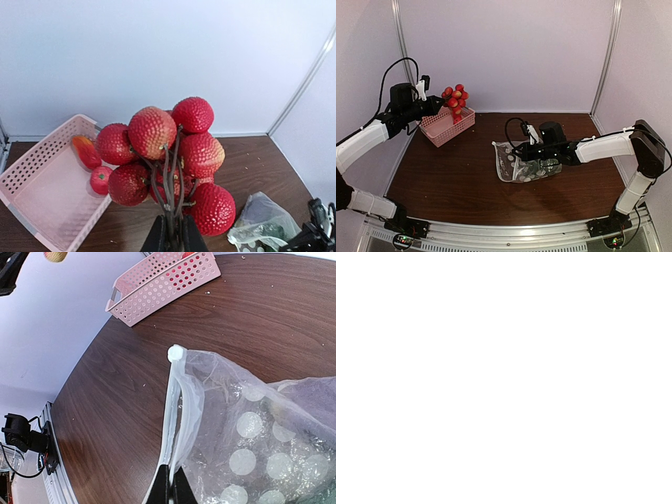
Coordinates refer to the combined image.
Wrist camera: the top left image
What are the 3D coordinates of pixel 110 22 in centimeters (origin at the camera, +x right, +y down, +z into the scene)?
(-13.4, -23.7, 32.0)

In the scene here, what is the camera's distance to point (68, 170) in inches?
15.18

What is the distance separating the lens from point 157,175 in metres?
0.118

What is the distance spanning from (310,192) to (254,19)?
30.02 inches

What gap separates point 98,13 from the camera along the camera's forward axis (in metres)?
0.294

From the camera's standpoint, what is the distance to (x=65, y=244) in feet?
0.861

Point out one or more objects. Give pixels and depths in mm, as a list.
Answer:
- pink basket (36, 194): 311 mm

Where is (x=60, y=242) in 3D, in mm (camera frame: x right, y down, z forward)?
(-228, 225, 262)

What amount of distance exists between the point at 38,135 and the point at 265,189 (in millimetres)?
782

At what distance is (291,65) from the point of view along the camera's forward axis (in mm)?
590

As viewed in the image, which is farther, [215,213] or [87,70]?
[87,70]

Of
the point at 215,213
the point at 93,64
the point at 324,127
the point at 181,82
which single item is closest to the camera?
the point at 215,213

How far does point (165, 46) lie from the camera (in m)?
0.404

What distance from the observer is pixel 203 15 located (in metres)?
0.370

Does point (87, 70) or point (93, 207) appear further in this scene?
point (87, 70)

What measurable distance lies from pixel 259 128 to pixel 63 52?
889 mm

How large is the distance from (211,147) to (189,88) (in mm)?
422

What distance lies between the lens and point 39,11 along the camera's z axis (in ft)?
0.776
